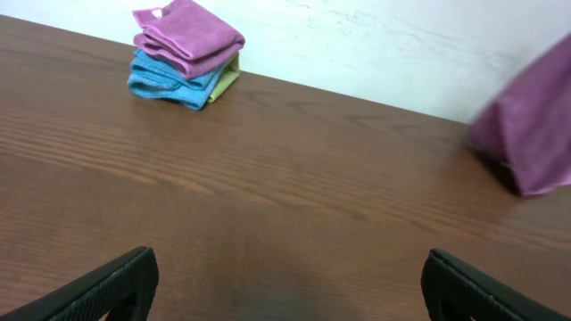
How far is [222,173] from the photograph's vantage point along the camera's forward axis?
34.9 centimetres

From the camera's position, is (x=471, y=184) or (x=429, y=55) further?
(x=429, y=55)

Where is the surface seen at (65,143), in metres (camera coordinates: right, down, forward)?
(-0.253, -0.021, 0.327)

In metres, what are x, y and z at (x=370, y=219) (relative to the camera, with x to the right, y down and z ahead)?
(0.099, 0.070, 0.346)

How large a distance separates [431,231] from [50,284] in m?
0.38

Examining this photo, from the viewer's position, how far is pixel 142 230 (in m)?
0.27

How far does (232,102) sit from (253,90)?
0.222 ft

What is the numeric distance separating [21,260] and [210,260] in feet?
0.46

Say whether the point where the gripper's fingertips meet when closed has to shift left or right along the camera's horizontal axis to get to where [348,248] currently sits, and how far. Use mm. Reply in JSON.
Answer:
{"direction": "right", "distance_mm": 65}

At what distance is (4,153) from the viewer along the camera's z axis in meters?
0.30

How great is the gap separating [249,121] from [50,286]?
0.31m

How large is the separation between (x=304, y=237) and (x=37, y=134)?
1.065 feet

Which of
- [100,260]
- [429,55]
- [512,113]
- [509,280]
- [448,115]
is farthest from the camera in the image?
[448,115]

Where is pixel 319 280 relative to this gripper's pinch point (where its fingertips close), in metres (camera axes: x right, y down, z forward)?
(0.031, 0.077, 0.173)

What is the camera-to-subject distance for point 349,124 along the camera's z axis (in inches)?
20.57

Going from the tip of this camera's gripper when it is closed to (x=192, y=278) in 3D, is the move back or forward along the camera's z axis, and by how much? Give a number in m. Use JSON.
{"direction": "forward", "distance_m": 0.147}

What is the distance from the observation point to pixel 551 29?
564 mm

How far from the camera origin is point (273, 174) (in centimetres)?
36.9

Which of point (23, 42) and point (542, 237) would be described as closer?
point (542, 237)

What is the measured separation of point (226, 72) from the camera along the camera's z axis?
52.2 cm

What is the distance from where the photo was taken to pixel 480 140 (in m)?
0.53

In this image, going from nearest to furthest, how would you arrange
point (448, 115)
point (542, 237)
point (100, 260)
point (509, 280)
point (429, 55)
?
point (100, 260) < point (509, 280) < point (542, 237) < point (429, 55) < point (448, 115)

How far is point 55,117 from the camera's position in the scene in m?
0.36

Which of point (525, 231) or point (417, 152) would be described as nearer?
point (525, 231)

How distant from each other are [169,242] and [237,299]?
0.267 ft

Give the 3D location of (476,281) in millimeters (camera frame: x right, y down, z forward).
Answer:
(46, 29, 70)

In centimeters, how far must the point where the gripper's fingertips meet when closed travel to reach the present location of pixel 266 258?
18.9
